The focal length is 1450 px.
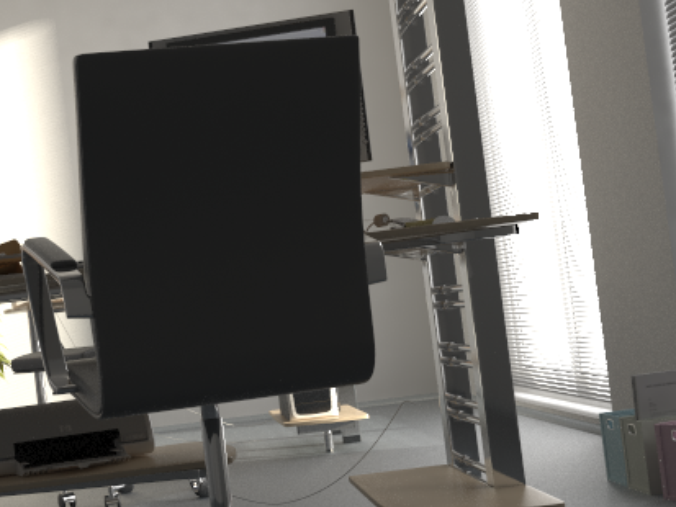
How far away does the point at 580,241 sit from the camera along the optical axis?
609 cm

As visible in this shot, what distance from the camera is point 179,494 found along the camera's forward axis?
196 inches

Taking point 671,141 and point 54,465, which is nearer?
point 54,465

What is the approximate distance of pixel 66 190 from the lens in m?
7.87

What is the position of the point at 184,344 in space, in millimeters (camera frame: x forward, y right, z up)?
(2412, -257, -152)

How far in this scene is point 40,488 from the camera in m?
3.31

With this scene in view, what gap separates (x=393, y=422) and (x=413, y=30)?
3.30m

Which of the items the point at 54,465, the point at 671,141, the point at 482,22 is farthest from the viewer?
the point at 482,22

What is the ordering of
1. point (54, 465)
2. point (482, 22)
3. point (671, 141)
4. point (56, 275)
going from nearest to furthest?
point (56, 275), point (54, 465), point (671, 141), point (482, 22)

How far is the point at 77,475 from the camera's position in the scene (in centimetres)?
323

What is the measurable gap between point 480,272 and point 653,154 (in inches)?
55.9

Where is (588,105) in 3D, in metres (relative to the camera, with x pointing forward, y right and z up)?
(5.16, 0.86, 0.51)

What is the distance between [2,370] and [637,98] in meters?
3.90

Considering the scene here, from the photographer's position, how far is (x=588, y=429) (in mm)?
5530

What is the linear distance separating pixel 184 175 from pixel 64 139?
565 centimetres

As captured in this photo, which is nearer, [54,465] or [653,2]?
[54,465]

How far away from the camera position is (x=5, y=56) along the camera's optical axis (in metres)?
7.86

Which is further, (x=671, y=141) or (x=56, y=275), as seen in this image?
(x=671, y=141)

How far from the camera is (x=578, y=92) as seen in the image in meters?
5.25

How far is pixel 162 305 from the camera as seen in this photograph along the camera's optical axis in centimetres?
240

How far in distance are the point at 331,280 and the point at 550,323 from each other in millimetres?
3811

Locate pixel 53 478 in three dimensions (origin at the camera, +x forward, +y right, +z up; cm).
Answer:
(322, -64, -51)

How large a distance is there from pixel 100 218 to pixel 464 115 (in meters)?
1.25
